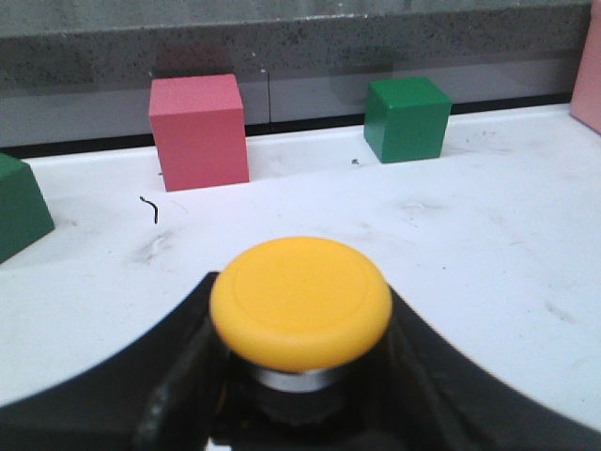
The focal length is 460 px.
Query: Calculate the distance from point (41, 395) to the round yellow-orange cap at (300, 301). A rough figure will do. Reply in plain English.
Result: Measured in 3D, the distance from point (41, 395) to the round yellow-orange cap at (300, 301) is 5 centimeters.
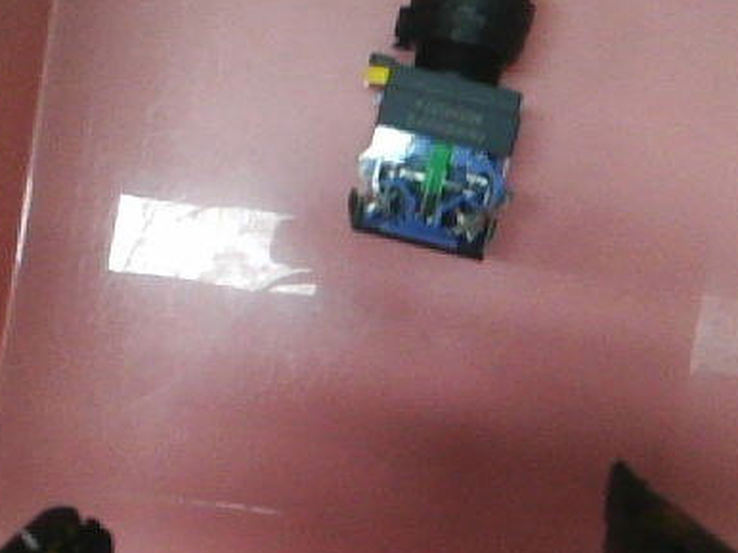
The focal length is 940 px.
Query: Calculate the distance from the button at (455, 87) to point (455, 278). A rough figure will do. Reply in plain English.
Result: Measured in 3D, the distance from the button at (455, 87) to point (455, 278) is 5 centimeters.
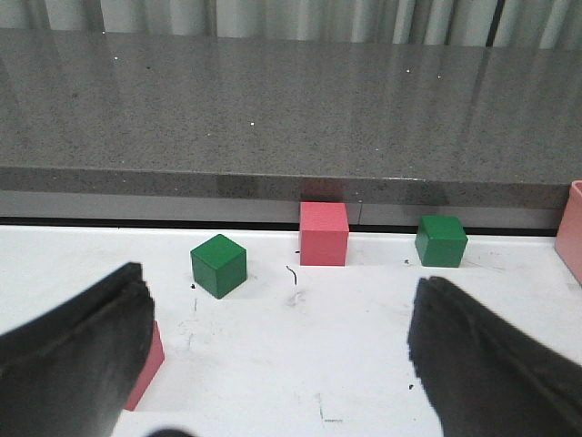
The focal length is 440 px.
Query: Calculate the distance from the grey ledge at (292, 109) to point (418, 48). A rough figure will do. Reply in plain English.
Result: Measured in 3D, the distance from the grey ledge at (292, 109) to point (418, 48) is 49 centimeters.
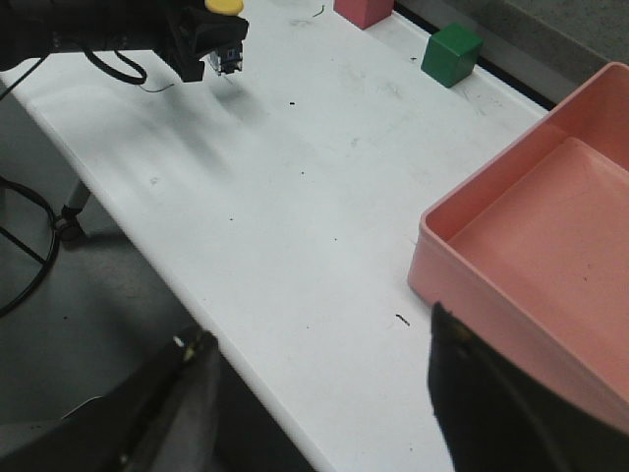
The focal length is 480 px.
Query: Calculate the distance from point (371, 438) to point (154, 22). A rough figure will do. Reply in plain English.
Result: Measured in 3D, the distance from point (371, 438) to point (154, 22) is 41 centimeters.
